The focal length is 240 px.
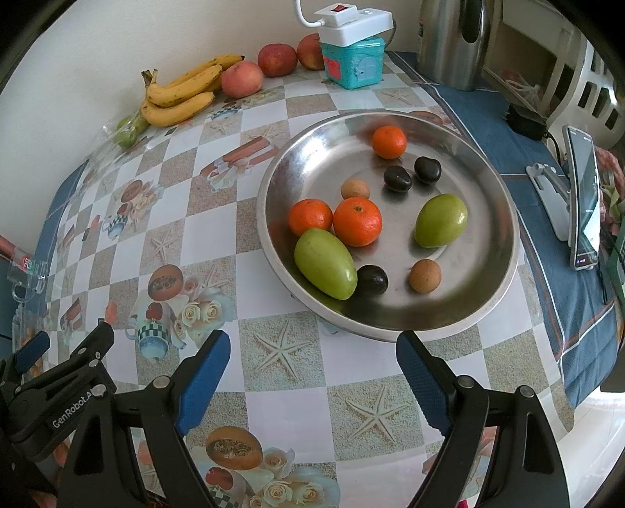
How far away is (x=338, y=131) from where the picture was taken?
0.23 meters

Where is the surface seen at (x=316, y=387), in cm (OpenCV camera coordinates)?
(0.4, 9.1, 16.7)

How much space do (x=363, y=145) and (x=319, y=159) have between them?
0.174ft

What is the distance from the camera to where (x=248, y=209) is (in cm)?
23.3

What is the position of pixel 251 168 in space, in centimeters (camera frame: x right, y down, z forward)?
(-6.9, -11.5, 25.2)

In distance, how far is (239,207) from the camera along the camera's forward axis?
0.773 feet

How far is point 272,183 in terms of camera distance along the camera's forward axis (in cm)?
20.3

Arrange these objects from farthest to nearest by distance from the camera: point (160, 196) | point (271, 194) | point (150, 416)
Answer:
1. point (160, 196)
2. point (271, 194)
3. point (150, 416)

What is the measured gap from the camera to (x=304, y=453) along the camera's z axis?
14.5 centimetres

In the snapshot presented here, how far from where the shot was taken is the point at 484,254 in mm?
173

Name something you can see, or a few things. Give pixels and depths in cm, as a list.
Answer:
- small dark fruit [372,279]: 17.0 cm
- metal plate [496,195]: 17.0 cm
- green mango [324,263]: 16.2 cm

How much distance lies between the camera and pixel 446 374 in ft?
0.24

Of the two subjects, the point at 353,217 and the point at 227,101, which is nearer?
the point at 353,217

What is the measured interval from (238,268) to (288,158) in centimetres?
11.5

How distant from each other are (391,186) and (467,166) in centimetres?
9.4

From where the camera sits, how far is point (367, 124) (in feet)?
0.73

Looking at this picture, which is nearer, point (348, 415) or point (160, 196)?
point (348, 415)

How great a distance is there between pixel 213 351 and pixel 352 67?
37.1 centimetres
